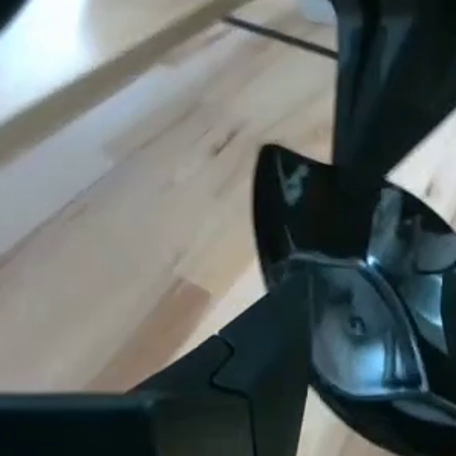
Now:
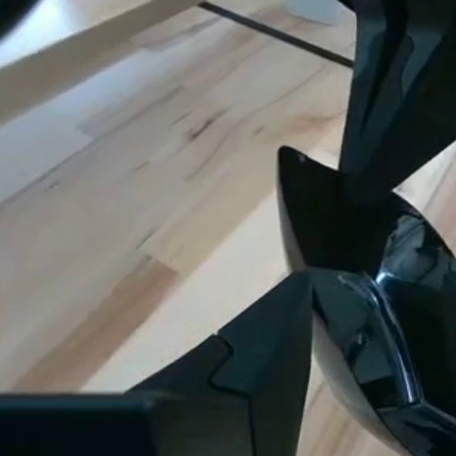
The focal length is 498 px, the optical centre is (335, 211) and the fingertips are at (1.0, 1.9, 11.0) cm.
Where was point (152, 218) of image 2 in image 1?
[181, 238]
